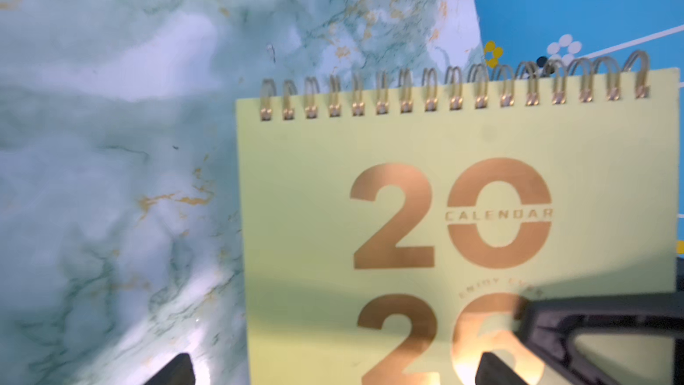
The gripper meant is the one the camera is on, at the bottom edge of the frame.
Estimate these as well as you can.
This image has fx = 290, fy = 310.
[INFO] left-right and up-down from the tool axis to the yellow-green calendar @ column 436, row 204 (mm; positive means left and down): (-38, -40)
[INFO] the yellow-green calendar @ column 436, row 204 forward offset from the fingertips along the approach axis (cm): 3.0
